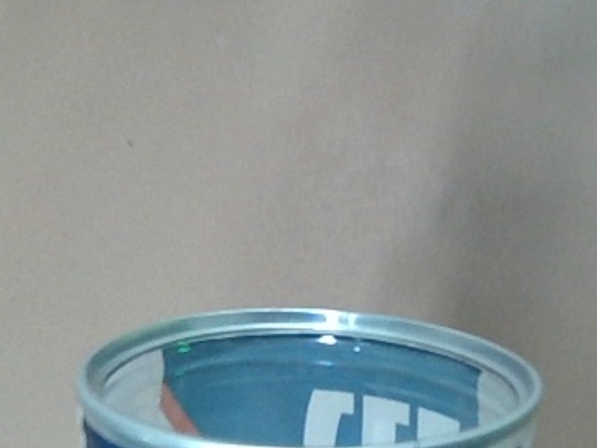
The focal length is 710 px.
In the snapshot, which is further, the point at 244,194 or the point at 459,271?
the point at 244,194

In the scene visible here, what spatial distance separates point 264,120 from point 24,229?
0.116 metres

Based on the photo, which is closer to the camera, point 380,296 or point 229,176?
point 380,296

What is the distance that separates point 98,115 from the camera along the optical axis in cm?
32.3

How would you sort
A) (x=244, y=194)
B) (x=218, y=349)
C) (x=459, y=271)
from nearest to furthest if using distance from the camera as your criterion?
(x=218, y=349), (x=459, y=271), (x=244, y=194)

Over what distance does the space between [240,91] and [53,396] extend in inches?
5.99

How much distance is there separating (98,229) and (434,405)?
0.207 meters

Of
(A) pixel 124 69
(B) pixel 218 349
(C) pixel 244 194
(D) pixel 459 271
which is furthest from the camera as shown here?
(A) pixel 124 69

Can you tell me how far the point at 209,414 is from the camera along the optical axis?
5.84 inches

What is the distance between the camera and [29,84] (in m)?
0.332

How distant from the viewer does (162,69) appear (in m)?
0.321

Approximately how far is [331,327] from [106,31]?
0.228 meters

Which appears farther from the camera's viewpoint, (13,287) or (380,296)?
(13,287)

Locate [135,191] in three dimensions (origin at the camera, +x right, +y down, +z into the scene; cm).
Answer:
(-7.0, -1.4, 31.3)

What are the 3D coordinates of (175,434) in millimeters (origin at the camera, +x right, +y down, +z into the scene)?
(-16, 28, 93)

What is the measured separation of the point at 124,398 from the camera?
13.4 centimetres

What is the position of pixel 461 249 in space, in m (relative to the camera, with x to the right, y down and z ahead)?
(0.066, 0.010, 0.281)

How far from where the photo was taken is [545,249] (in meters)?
0.274

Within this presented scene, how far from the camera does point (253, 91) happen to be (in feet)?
1.018

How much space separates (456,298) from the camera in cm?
27.8

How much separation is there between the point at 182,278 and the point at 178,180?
4.3 centimetres

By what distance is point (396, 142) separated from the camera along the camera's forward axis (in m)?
0.294

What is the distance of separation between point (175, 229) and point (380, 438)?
0.585 ft
